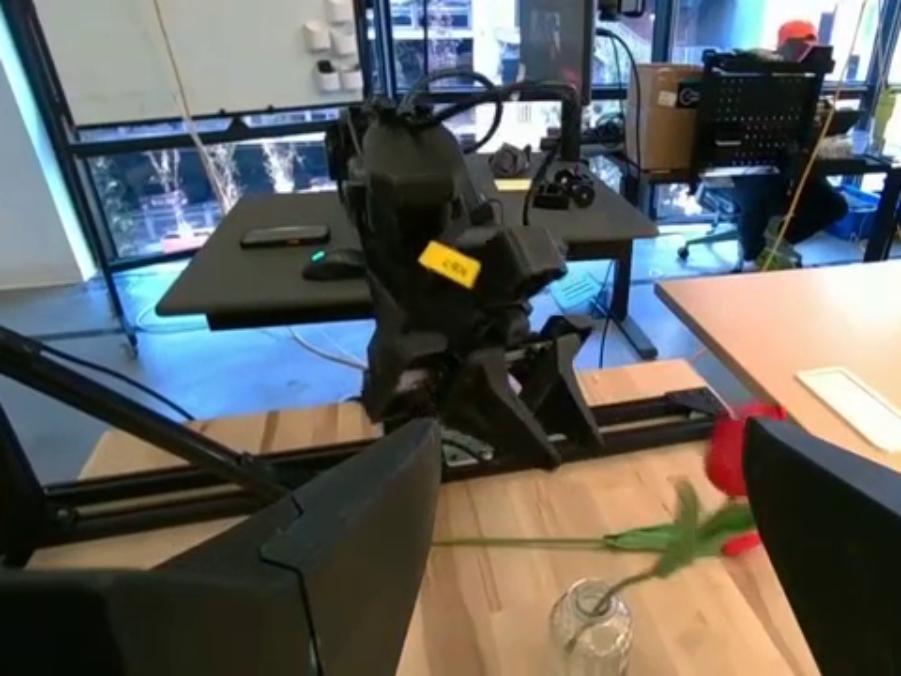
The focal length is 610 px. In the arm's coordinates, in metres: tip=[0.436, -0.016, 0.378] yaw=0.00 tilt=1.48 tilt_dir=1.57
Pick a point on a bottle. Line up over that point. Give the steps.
Bottle: pixel (592, 620)
Where the gripper would land: below the picture
Offset right in the picture ~ 0.026 m
Offset up in the picture ~ 0.199 m
Picture right, in the arm's axes = (cos(yaw), sin(yaw)) = (cos(0.00), sin(0.00)) = (1.000, 0.000)
Picture up, in the arm's axes = (-sin(yaw), cos(yaw)) = (0.000, 1.000)
Move = offset right * picture right + offset up * picture up = 0.026 * (1.000, 0.000) + 0.199 * (0.000, 1.000) = (0.026, 0.199) m
Target = tip + move = (0.436, -0.016) + (0.026, 0.199) = (0.462, 0.183) m
Length of the move = sqrt(0.026**2 + 0.199**2) = 0.201 m
Already lined up (within 0.02 m)? 0.201 >= 0.02, so no
